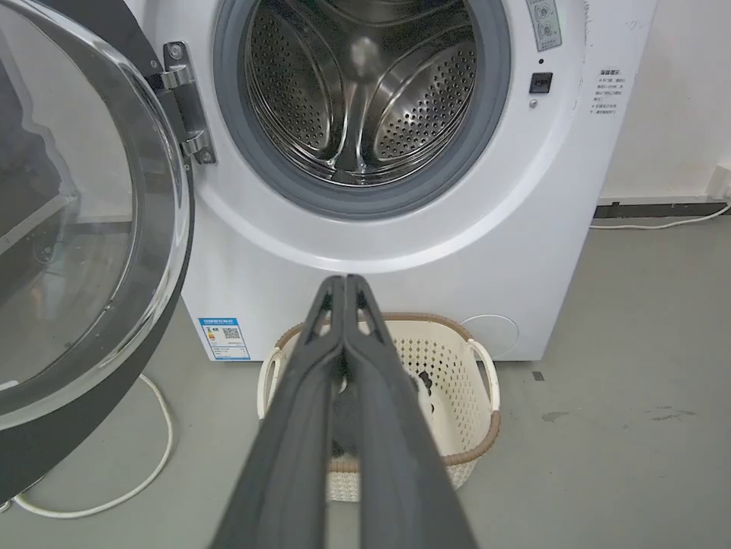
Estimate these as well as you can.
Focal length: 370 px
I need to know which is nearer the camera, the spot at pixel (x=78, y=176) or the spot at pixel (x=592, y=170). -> spot at pixel (x=78, y=176)
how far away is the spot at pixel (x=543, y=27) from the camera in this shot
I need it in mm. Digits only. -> 378
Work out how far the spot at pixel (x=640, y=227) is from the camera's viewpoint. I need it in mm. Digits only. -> 1032
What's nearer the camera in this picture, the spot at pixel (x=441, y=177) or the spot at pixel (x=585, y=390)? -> spot at pixel (x=441, y=177)
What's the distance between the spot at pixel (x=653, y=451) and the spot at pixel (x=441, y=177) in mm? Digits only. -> 520
